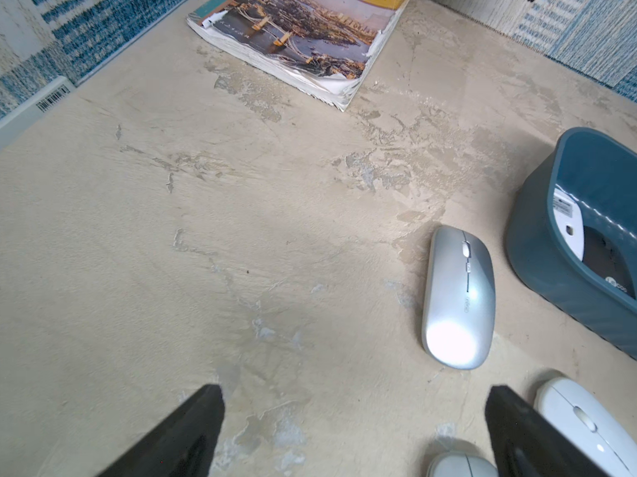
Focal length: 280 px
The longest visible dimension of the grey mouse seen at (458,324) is 103 mm.
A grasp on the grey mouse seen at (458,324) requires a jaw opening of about 56 mm.
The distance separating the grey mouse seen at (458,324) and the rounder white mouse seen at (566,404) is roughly 98 mm.
